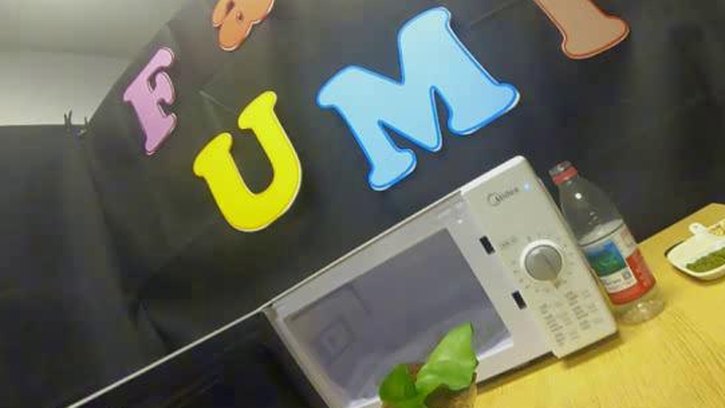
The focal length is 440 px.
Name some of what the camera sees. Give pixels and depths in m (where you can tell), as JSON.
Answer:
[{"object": "clear water bottle", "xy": [614, 247]}, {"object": "white microwave", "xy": [547, 274], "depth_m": 0.413}]

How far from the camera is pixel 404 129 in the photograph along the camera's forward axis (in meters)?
0.85

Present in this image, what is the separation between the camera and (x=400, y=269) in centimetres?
52.1

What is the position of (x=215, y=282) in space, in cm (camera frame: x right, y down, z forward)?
(-38.9, 21.9, 108.8)

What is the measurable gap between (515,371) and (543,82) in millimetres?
573

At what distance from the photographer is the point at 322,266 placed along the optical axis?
94.8cm

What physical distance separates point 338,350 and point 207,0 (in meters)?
1.20

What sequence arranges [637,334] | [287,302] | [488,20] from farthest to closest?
[488,20]
[287,302]
[637,334]

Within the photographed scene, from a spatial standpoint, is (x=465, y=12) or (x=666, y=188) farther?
(x=465, y=12)

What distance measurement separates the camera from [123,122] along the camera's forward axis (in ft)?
4.24

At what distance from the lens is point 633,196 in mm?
669

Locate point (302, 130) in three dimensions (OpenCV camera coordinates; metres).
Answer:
(-0.134, -0.187, 0.955)

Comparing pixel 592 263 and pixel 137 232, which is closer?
pixel 592 263

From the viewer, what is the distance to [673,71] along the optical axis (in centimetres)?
62.0

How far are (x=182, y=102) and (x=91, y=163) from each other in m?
0.52

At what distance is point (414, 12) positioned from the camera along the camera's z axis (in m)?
0.83

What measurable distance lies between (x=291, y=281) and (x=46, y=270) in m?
0.77

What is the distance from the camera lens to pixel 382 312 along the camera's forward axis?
1.797 ft
